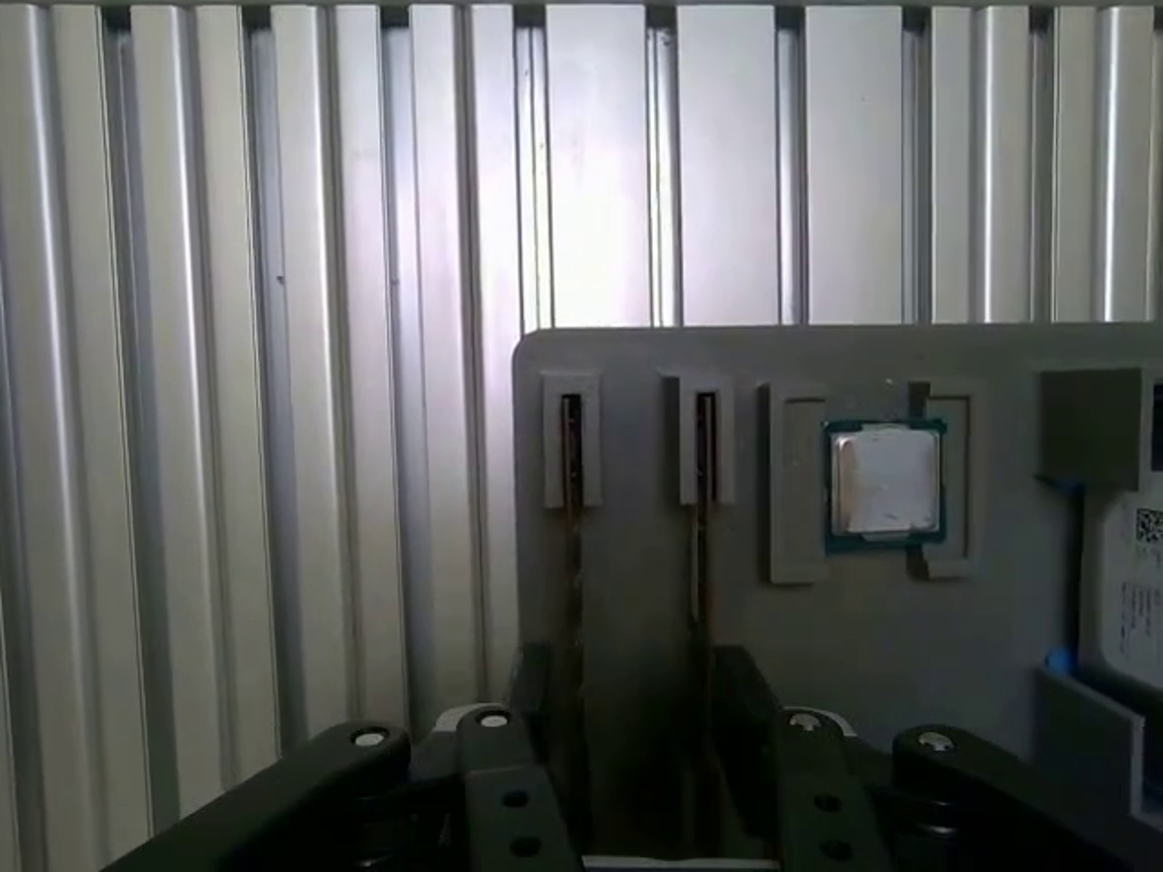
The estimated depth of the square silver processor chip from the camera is 8 in.
